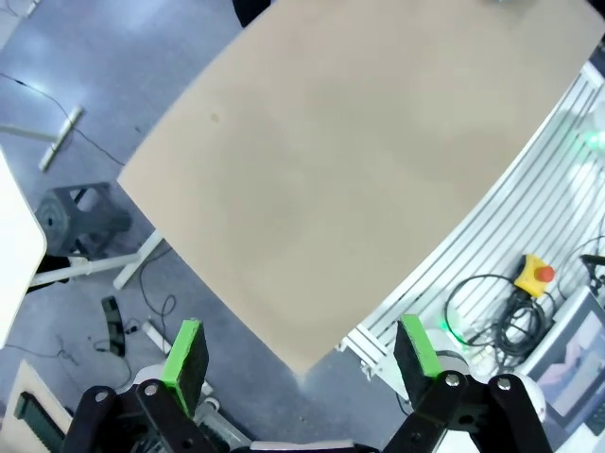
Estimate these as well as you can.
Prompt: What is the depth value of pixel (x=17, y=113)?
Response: About 71.1 in from the camera.

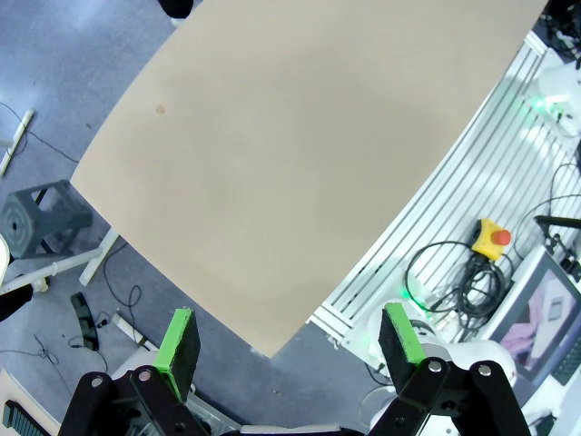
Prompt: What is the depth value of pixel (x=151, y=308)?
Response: About 62.8 in from the camera.

